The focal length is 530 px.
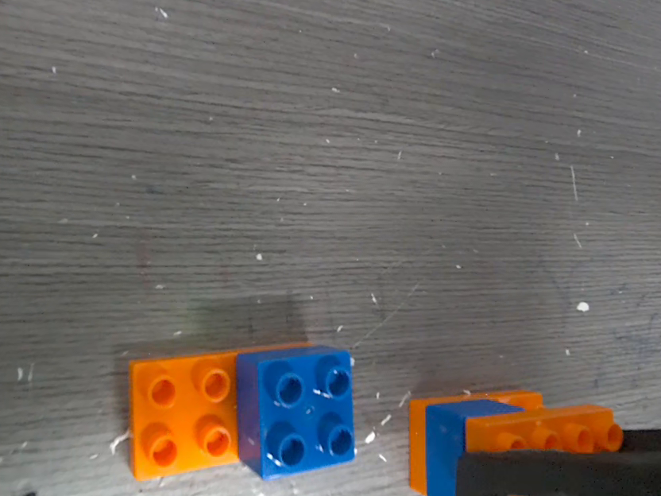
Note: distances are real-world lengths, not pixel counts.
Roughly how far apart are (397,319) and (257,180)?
7.6 centimetres

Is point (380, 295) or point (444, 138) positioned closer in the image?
point (380, 295)

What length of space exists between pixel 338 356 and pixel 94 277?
0.078m

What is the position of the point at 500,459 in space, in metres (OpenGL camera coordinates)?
(0.047, -0.055, -0.157)

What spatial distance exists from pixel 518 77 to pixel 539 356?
0.122m

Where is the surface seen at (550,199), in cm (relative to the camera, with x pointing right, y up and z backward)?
(10.3, 2.2, -26.7)

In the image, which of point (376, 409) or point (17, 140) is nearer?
point (17, 140)

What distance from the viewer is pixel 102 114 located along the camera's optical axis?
16.0 cm

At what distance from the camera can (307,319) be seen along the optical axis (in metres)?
0.194

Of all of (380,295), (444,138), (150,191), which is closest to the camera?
(150,191)

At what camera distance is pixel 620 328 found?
0.287 meters

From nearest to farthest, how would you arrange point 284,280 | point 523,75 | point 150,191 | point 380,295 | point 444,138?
1. point 150,191
2. point 284,280
3. point 380,295
4. point 444,138
5. point 523,75

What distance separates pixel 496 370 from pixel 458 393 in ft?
0.076

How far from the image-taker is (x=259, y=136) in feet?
0.620

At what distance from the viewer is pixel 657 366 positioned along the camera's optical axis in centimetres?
30.1

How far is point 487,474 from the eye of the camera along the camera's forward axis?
0.529 ft

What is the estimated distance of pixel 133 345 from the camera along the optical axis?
0.161 metres

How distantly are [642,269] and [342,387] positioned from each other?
8.35 inches

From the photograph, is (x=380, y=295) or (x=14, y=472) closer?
(x=14, y=472)

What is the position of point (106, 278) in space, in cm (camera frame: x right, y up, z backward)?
(-6.9, -0.9, -15.8)

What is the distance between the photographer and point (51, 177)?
0.151 metres

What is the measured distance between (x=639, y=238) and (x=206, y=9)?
0.248m

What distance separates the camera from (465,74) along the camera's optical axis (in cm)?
24.4
